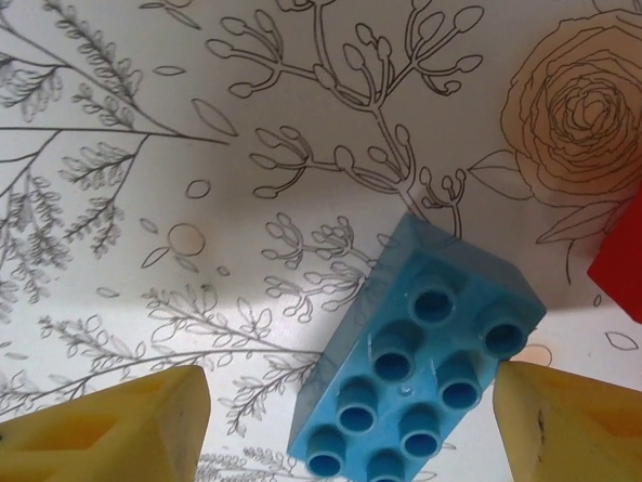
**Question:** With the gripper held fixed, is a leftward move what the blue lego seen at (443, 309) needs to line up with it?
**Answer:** yes

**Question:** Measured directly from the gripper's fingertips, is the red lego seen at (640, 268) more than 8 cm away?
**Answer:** no

